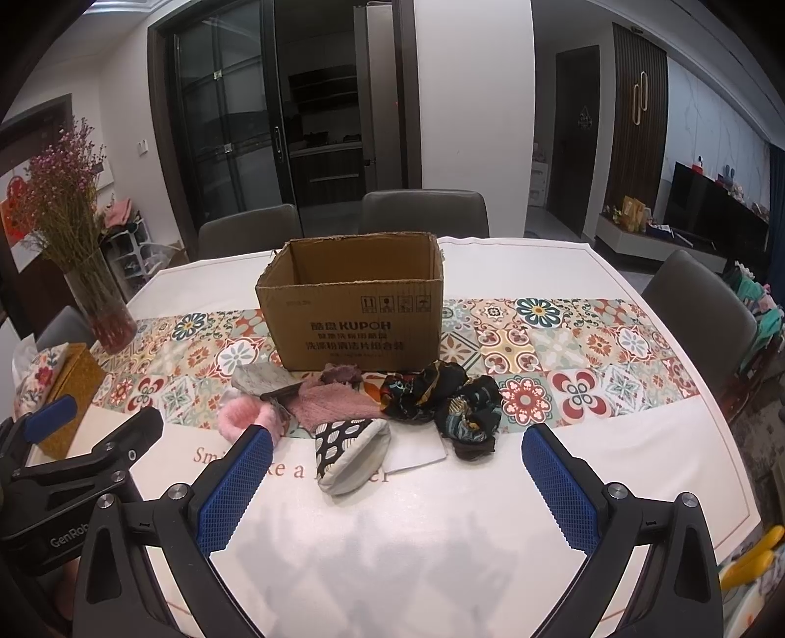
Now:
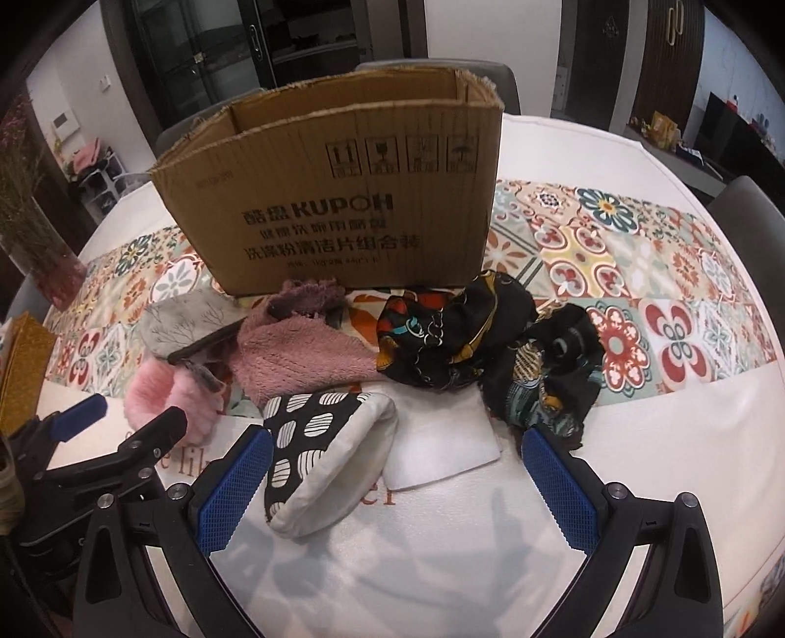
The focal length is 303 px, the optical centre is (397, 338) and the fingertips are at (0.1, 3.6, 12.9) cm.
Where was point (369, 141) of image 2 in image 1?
[381, 297]
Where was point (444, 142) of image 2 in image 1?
[415, 298]
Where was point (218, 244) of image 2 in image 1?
[289, 337]
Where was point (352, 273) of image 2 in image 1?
[366, 361]
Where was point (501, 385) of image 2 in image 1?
[443, 416]
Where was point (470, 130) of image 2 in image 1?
[427, 292]
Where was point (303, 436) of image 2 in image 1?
[344, 435]
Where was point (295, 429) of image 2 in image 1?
[339, 433]
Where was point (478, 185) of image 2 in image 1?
[432, 317]
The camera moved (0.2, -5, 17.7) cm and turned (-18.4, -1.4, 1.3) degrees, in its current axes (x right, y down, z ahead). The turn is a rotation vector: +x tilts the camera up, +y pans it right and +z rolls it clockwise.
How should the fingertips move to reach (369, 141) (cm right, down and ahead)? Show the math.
In image 1: (381, 297)
Lens distortion: too large to triangulate
Depth ≈ 13.1 cm
Right of the camera ≈ -1.4 cm
Down from the camera ≈ -10.1 cm
From the fingertips = (right, down, depth) - fingertips = (-1.4, -10.1, 13.1) - (0.1, 3.6, 12.9) = (-1.5, -13.7, 0.2) cm
Would closing now pinch that exact spot? no
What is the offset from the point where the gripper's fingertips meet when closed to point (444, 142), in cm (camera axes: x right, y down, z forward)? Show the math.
In image 1: (415, 298)
Lens distortion: too large to triangulate
Depth ≈ 13.0 cm
Right of the camera ≈ 2.4 cm
Down from the camera ≈ -10.0 cm
From the fingertips = (right, down, depth) - fingertips = (2.4, -10.0, 13.0) - (0.1, 3.6, 12.9) = (2.3, -13.6, 0.1) cm
Would closing now pinch that exact spot? no
